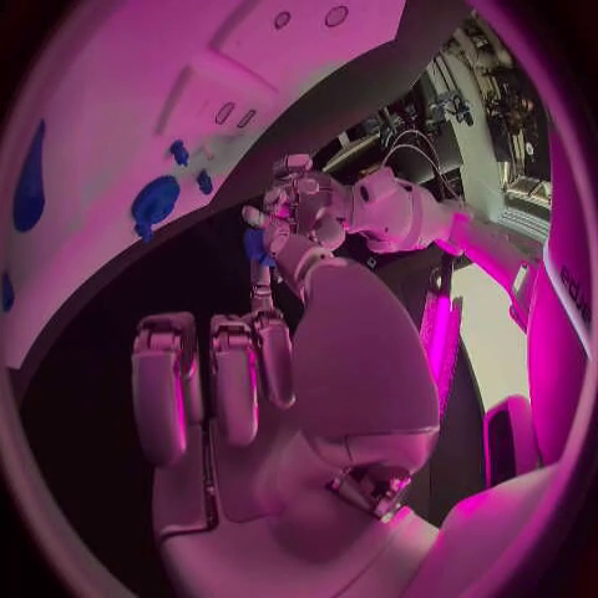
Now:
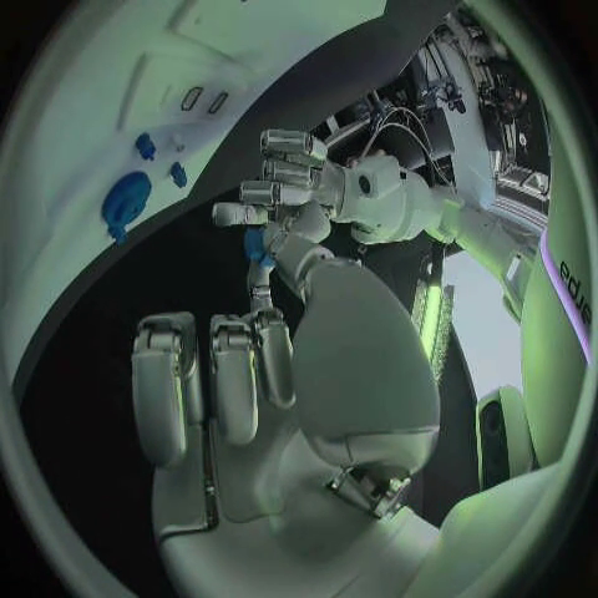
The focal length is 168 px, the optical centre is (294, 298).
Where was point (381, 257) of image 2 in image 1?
[392, 269]
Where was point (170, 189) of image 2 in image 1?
[196, 195]
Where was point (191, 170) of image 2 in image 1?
[216, 178]
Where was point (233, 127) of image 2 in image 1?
[257, 141]
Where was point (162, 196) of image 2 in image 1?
[189, 200]
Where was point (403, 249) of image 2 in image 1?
[412, 262]
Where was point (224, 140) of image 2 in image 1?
[248, 152]
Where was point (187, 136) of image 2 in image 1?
[216, 147]
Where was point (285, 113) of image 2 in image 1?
[303, 130]
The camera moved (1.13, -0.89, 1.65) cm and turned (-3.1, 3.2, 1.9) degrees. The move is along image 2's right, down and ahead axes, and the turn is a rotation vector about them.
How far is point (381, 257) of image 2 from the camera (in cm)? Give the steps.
Same point in image 1: (392, 269)
Lens distortion: too large to triangulate
Depth by eye ≈ 249.7 cm
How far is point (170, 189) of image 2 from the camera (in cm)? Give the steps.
Same point in image 1: (196, 195)
Lens distortion: too large to triangulate
Depth by eye ≈ 19.4 cm
